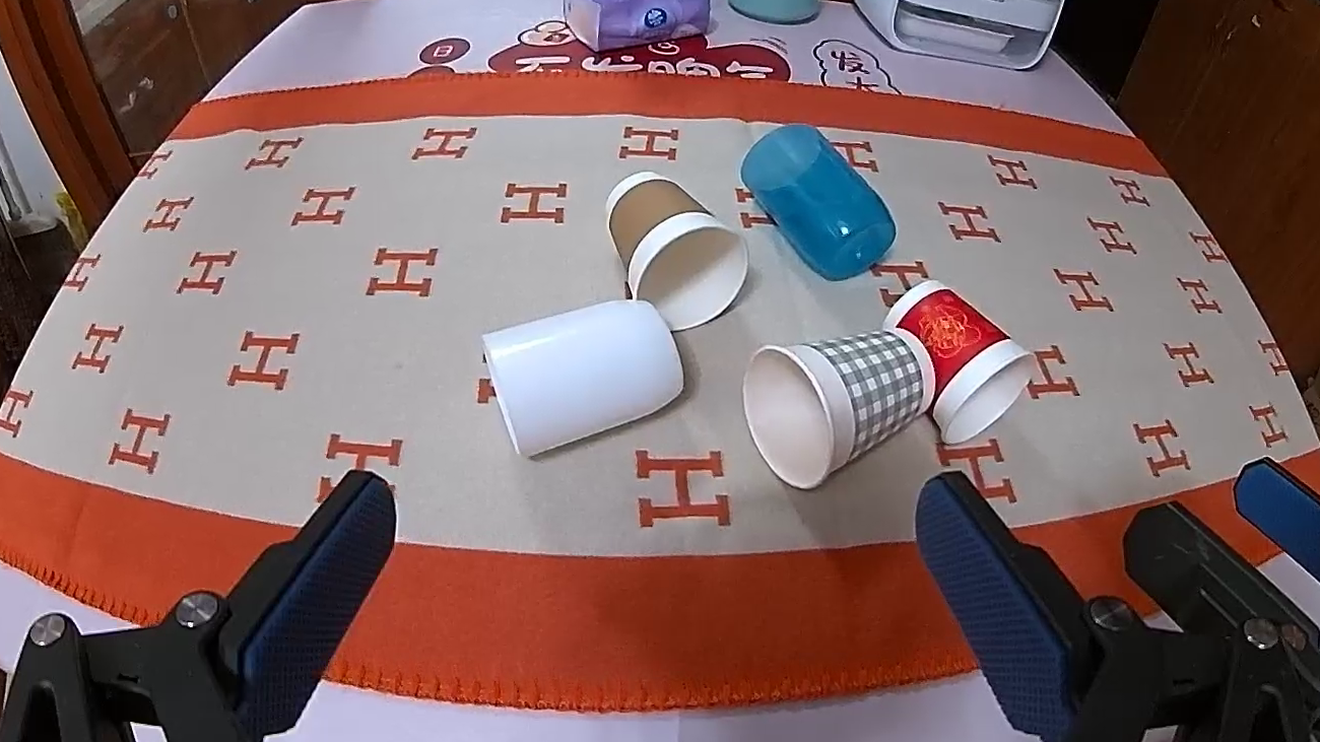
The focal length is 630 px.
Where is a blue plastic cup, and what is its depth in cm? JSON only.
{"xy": [818, 215], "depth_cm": 39.4}
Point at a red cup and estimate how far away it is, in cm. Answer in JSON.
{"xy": [959, 360], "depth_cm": 30.2}
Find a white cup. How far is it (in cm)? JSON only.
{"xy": [588, 376], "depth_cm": 29.7}
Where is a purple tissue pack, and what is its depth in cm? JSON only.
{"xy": [639, 5], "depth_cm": 59.5}
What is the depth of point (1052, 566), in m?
0.074
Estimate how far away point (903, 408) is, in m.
0.297
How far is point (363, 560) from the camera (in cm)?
9.6
